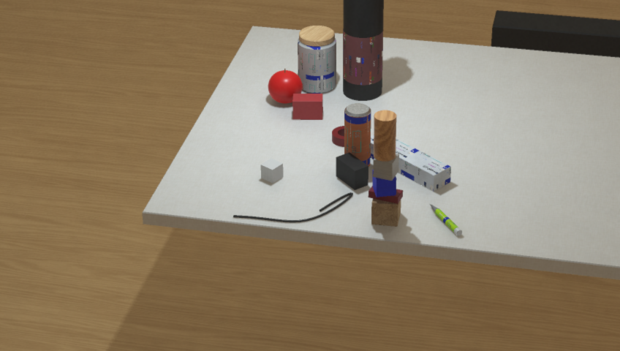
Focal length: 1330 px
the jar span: 0.5 ft
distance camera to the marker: 8.3 ft
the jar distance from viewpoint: 9.7 ft
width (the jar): 0.3 ft
